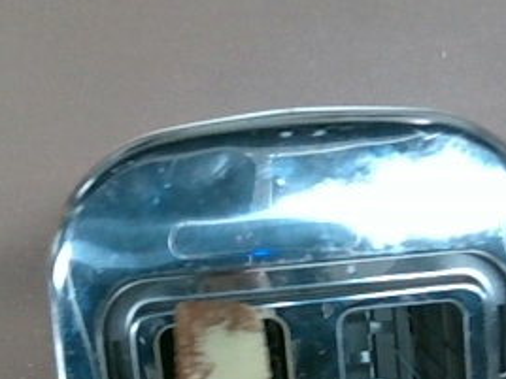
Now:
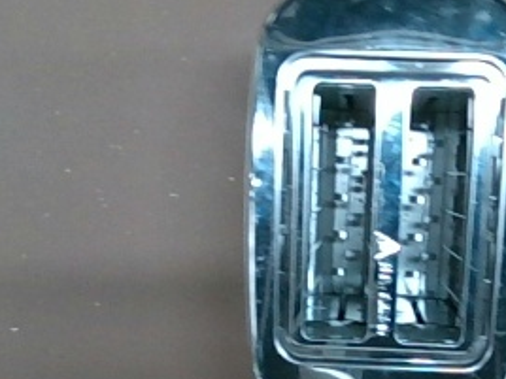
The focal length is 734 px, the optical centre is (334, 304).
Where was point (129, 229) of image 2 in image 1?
out of view
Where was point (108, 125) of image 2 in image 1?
out of view
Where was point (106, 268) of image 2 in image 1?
out of view
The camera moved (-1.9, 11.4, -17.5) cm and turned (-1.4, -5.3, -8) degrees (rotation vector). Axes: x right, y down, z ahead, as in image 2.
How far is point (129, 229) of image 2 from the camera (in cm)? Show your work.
Match in image 1: out of view, so can't triangulate
Depth ≈ 58.9 cm
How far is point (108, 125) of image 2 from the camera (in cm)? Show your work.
Match in image 1: out of view, so can't triangulate
Depth ≈ 57.5 cm
